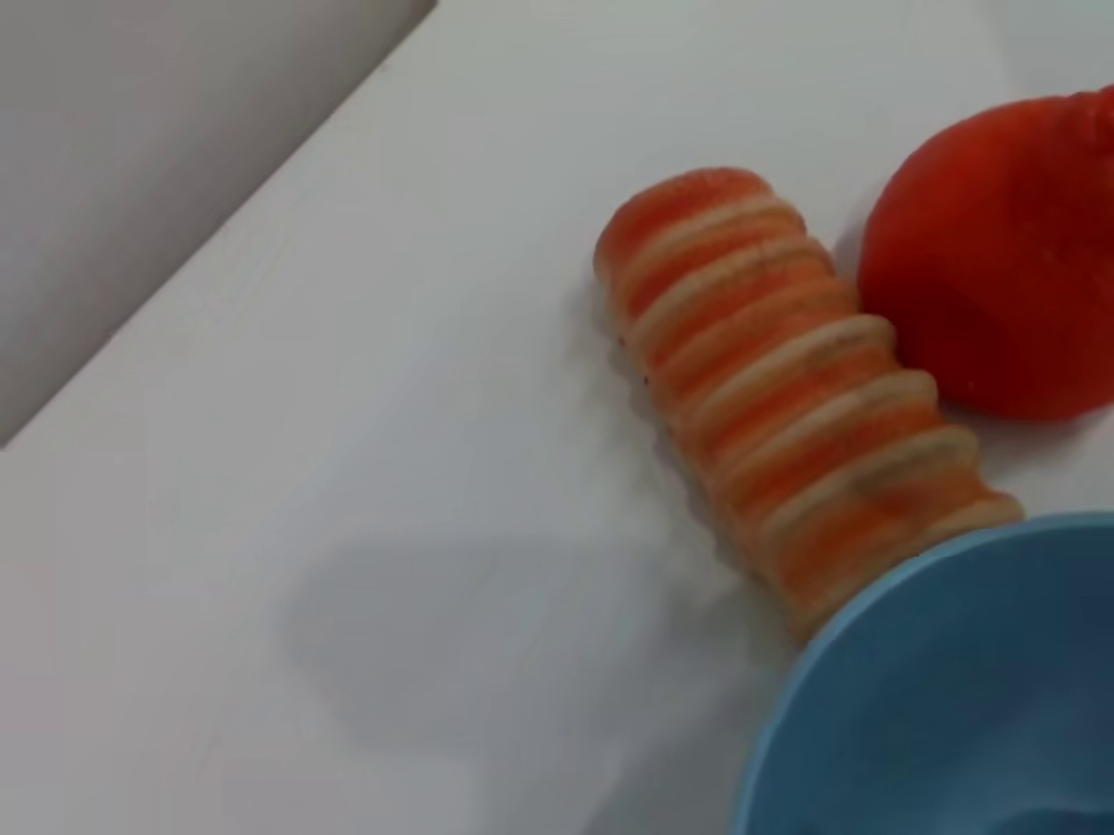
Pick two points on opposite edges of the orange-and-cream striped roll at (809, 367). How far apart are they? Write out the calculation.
Physical size ≈ 6.1 cm
Opposite edges: (677, 451), (885, 320)
Size in the image = sqrt((885 - 677)^2 + (451 - 320)^2) = 246 px
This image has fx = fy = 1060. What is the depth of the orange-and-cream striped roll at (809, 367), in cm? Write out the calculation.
Distance = focal length * physical size / size in the image = 1060 * 6.1 / 246 = 26.3 cm
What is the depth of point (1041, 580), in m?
0.208
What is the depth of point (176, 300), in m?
0.332
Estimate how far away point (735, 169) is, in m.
0.292
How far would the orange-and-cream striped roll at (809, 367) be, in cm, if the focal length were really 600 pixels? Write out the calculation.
Distance = focal length * physical size / size in the image = 600 * 6.1 / 246 = 14.9 cm
